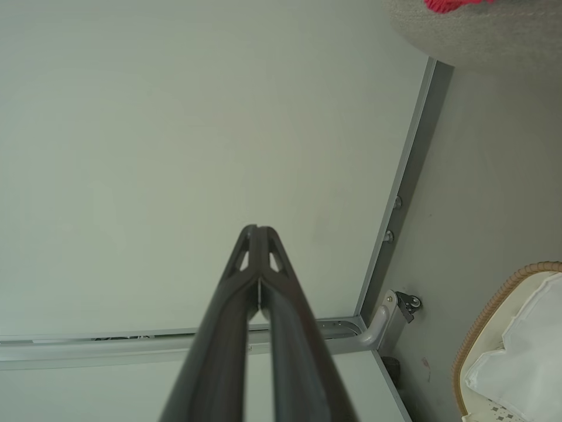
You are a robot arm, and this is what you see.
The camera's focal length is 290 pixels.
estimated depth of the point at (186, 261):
74.5 centimeters
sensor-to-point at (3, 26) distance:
42.8 centimeters
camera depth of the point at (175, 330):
86.0 centimeters
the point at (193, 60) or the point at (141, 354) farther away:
the point at (141, 354)
